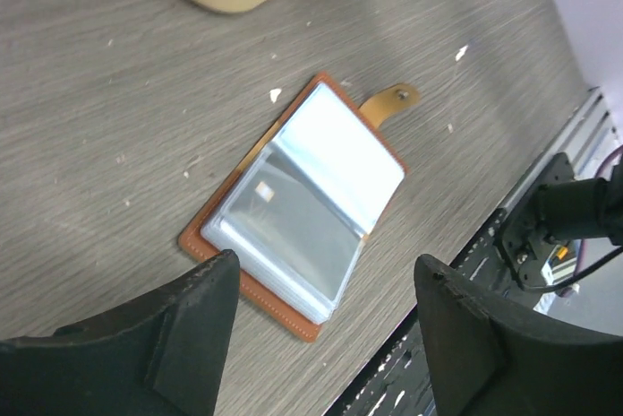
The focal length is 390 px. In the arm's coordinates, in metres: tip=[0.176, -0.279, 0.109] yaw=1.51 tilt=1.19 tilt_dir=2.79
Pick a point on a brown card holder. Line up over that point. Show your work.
Brown card holder: pixel (394, 99)
Where the gripper would land: (232, 274)
Gap right in the picture ≈ 0.107 m
Gap up in the picture ≈ 0.133 m
Picture right, in the arm's axes = (cos(yaw), sin(yaw)) = (cos(1.51), sin(1.51)) = (0.061, 0.998)
Picture up, in the arm's axes = (-sin(yaw), cos(yaw)) = (-0.998, 0.061)
Move = gap right × picture right + gap up × picture up = 0.107 × (0.061, 0.998) + 0.133 × (-0.998, 0.061) = (-0.126, 0.115) m
Goal = tip + move = (0.176, -0.279) + (-0.126, 0.115) = (0.050, -0.164) m
Length of the move = √((-0.126)² + 0.115²) = 0.171 m
Lined up to begin with (within 0.02 m)? 0.171 ≥ 0.02, so no
